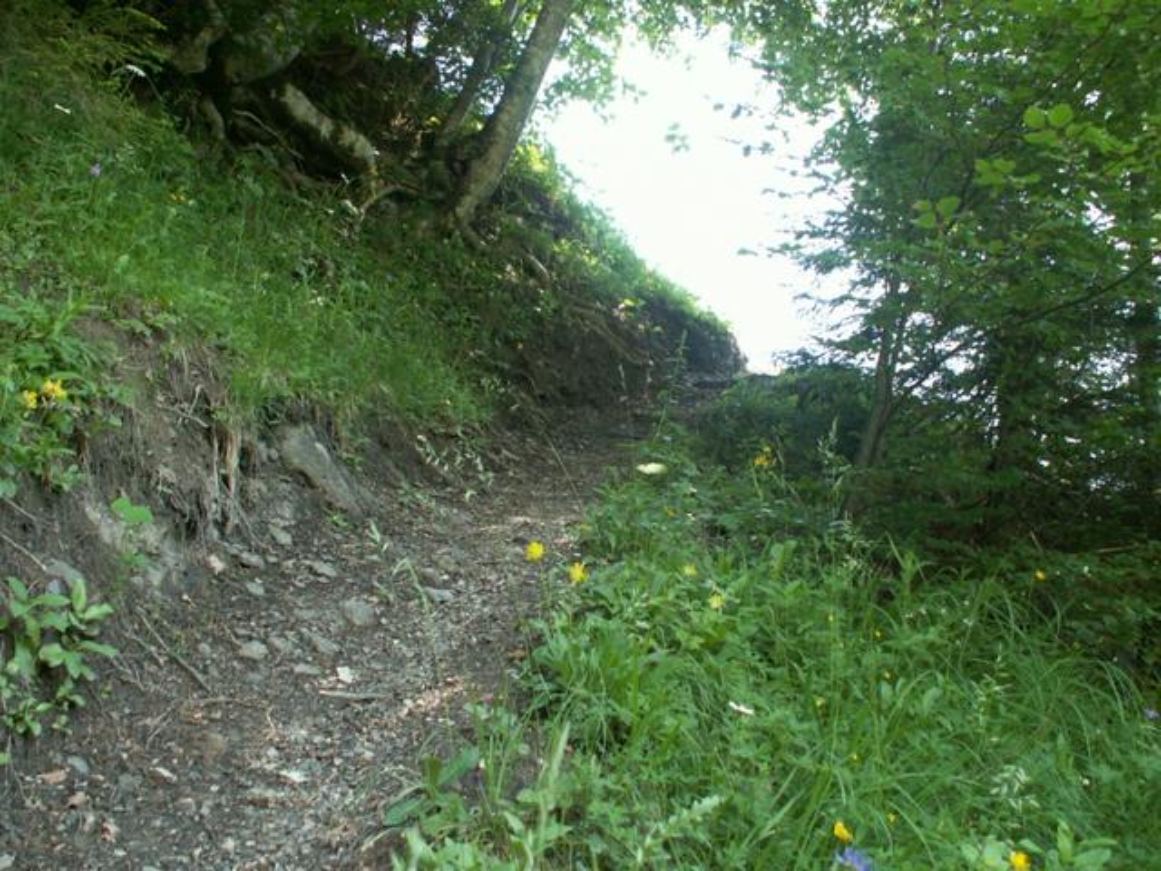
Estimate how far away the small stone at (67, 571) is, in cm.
250.0
